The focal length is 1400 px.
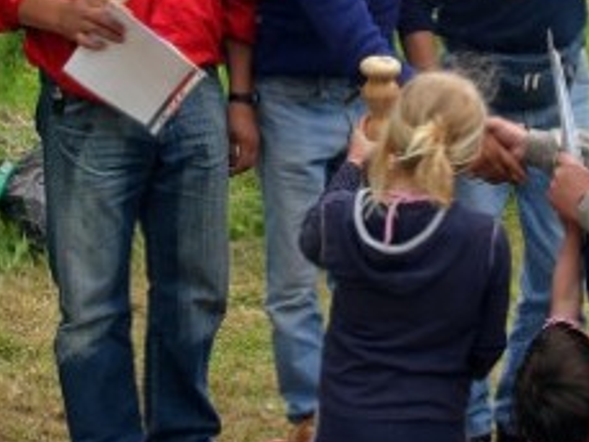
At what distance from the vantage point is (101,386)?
145 inches

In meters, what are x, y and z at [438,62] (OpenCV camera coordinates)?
(0.43, -0.47, 4.13)

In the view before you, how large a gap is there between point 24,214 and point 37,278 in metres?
0.50

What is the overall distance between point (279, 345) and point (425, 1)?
3.56 ft

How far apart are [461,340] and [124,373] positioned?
117cm

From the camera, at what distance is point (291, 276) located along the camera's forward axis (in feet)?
12.4

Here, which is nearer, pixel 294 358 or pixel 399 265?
pixel 399 265

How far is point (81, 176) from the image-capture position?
3.57m

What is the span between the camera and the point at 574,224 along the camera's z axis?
278cm

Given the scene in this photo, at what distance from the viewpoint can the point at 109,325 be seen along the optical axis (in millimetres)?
3677

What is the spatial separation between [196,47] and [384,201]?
0.98 metres

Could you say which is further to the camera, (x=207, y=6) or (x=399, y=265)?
(x=207, y=6)

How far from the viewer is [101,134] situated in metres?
3.54

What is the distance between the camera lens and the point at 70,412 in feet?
12.1

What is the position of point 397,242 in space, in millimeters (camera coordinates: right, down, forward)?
(207, 43, 2816)

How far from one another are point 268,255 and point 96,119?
641 millimetres

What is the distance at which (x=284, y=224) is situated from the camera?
380cm

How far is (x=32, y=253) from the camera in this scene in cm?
735

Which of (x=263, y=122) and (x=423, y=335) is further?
(x=263, y=122)

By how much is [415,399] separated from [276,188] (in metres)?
1.11

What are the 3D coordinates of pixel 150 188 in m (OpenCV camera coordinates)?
(-0.38, -0.09, 3.72)
